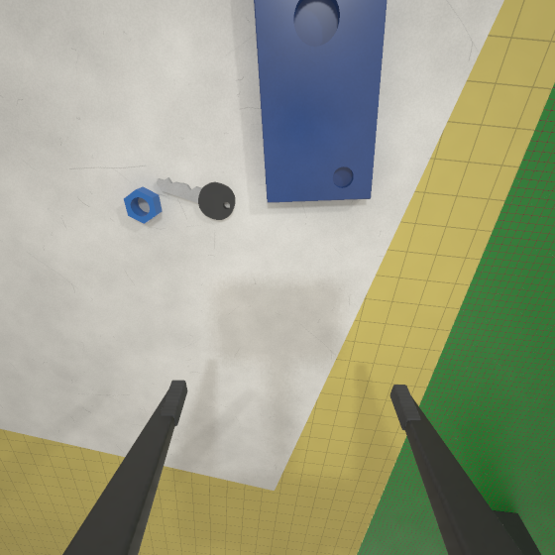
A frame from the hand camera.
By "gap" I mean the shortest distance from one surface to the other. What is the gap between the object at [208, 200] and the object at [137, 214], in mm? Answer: 4
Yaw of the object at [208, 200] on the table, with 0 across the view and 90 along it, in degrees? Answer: 19
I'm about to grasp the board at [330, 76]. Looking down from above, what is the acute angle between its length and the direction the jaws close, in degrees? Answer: 85
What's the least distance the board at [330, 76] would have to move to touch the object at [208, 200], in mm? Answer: 18
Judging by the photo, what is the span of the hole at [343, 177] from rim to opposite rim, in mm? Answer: 10
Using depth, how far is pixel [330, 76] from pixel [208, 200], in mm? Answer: 82
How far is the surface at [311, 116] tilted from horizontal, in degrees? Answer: 0
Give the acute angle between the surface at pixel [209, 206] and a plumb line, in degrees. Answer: 90
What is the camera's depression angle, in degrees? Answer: 64
